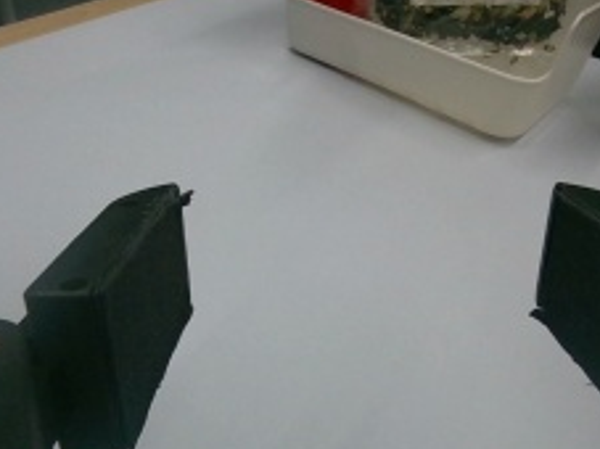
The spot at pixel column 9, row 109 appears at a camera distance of 38 cm.
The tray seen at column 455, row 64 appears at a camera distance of 39 cm.
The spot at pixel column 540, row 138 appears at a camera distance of 42 cm.
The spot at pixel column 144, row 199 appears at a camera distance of 10 cm.
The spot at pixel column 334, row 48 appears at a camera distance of 45 cm.
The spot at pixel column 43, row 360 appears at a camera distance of 8 cm.
